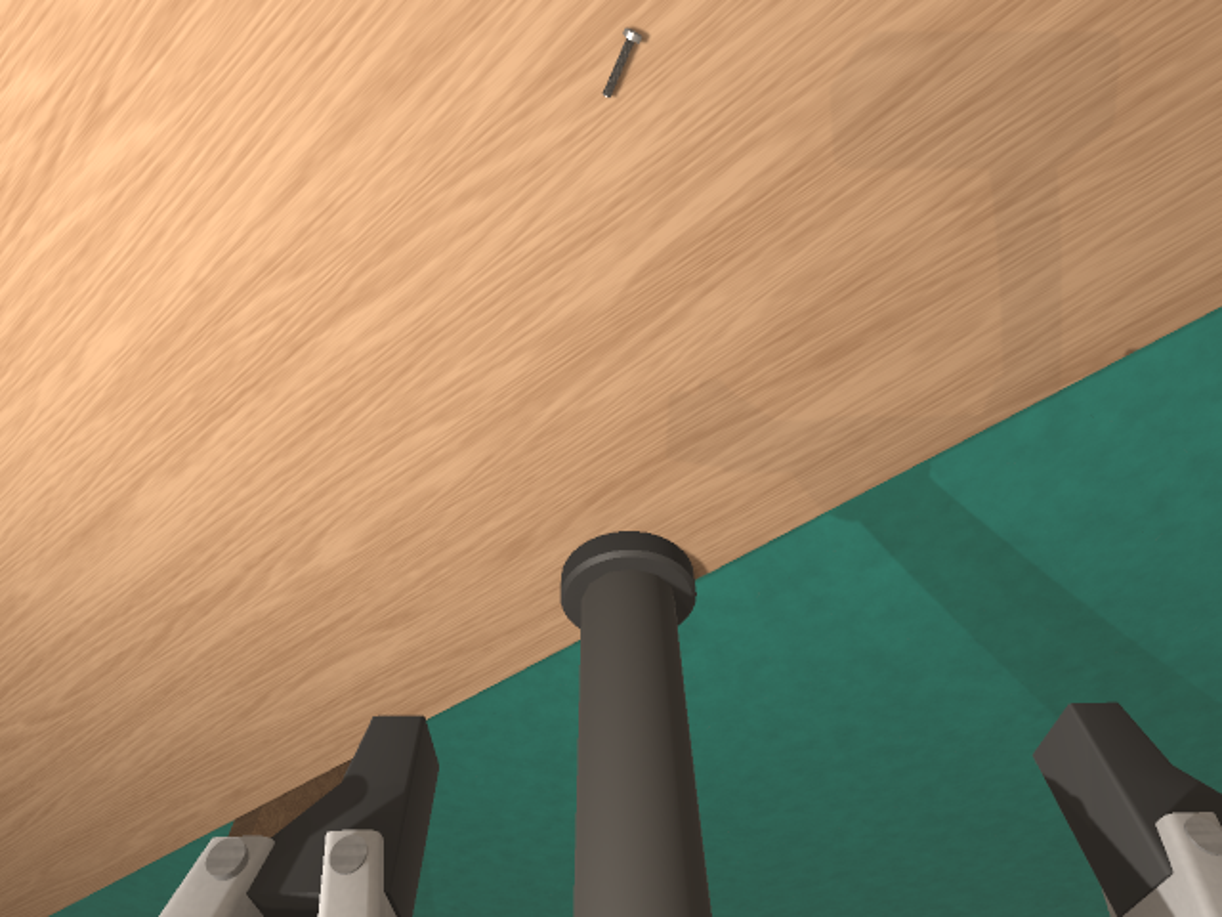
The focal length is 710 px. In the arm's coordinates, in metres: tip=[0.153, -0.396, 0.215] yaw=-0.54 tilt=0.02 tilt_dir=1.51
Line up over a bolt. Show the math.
Bolt: pixel (621, 60)
Going straight down, the gripper lands at: (648, 196)
Offset right in the image: about -0.012 m
Offset up in the image: about 0.056 m
Image right, in the arm's axes = (cos(yaw), sin(yaw)) = (cos(-0.54), sin(-0.54)) = (0.858, -0.514)
Image up, in the arm's axes = (-sin(yaw), cos(yaw)) = (0.514, 0.858)
Move = offset right * image right + offset up * image up = -0.012 * (0.858, -0.514) + 0.056 * (0.514, 0.858) = (0.018, 0.054) m
New position = tip + move = (0.153, -0.396) + (0.018, 0.054) = (0.171, -0.342) m
Length of the move = sqrt(0.018^2 + 0.054^2) = 0.057 m
Lined up already (within 0.02 m)? 0.057 >= 0.02, so no
